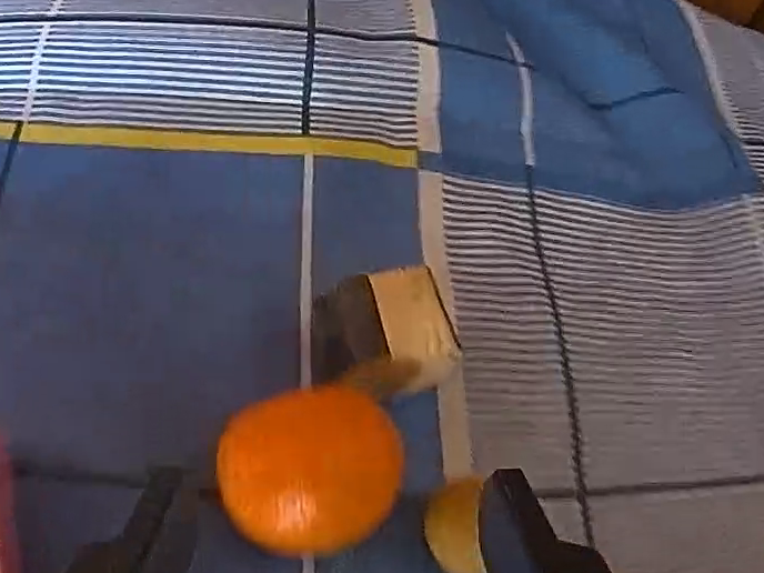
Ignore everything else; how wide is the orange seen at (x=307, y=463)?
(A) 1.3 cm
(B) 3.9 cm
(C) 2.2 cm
B
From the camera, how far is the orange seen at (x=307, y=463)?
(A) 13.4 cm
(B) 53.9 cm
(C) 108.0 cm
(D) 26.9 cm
A
